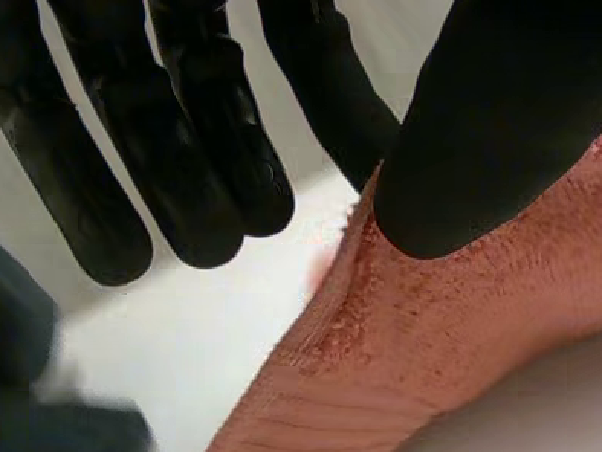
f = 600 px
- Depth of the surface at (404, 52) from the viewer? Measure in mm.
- around 744 mm
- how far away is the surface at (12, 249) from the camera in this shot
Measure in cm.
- around 62.1 cm
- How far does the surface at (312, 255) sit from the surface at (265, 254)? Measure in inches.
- around 2.6 in
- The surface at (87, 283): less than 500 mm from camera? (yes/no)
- no
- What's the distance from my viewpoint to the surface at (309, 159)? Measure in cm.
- around 72.6 cm
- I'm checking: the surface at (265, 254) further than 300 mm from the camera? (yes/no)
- yes
